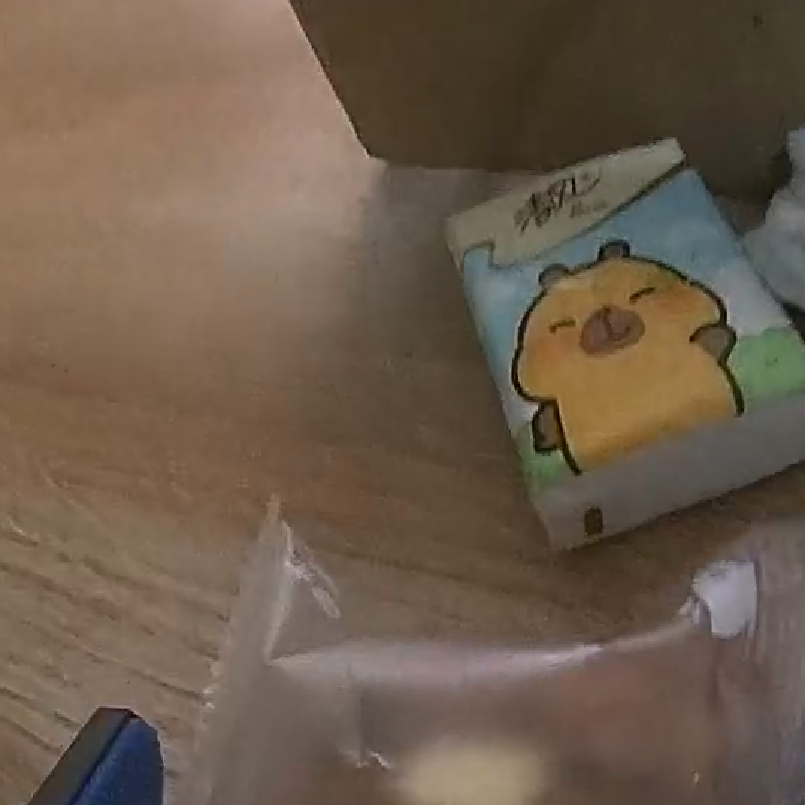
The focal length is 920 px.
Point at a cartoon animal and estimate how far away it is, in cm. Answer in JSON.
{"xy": [625, 344], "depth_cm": 13.6}
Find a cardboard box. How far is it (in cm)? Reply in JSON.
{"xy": [468, 41], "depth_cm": 16.1}
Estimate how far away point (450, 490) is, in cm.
16.2
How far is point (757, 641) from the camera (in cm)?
9.9
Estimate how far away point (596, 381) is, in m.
0.135
